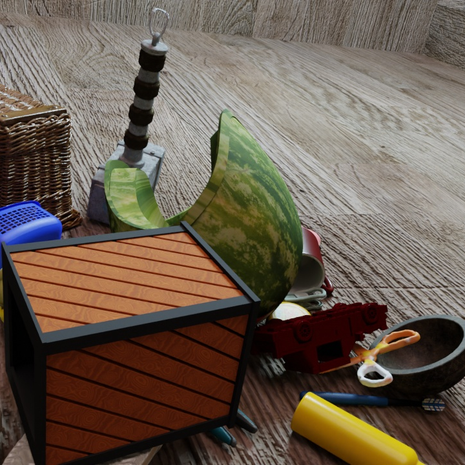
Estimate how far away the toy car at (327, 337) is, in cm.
69.6
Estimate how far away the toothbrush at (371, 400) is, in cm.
66.7
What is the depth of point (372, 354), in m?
0.68
